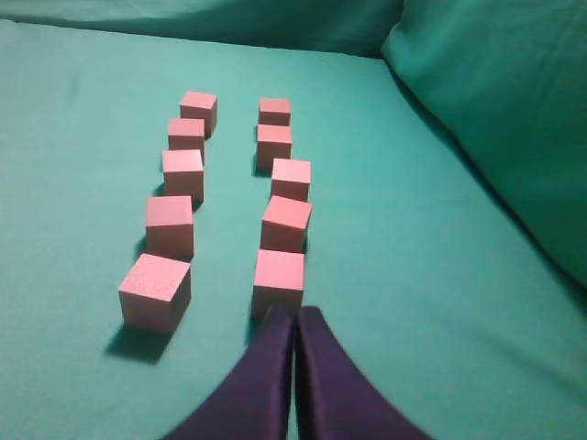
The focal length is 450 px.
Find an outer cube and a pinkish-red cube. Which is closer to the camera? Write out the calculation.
Outer cube: at (168, 220), depth ≈ 29.5 cm
Pinkish-red cube: at (196, 105), depth ≈ 43.1 cm
Compare the depths: 29.5 < 43.1
Answer: outer cube
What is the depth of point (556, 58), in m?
0.348
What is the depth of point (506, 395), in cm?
25.6
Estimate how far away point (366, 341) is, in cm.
27.4
